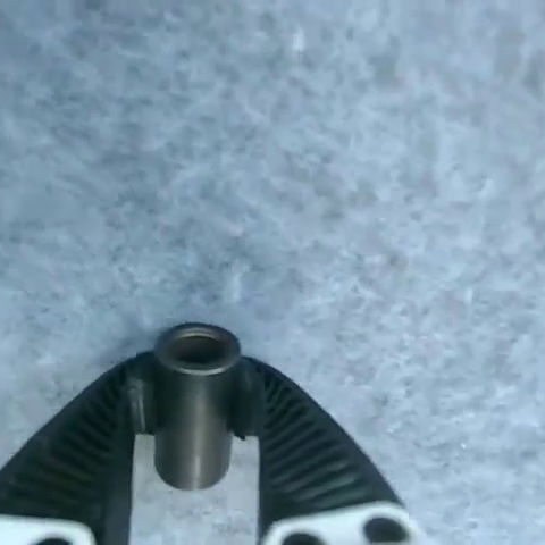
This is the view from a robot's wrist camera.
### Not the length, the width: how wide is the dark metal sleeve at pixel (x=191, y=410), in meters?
0.017 meters

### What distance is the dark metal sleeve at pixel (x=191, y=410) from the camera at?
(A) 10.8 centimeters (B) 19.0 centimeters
A

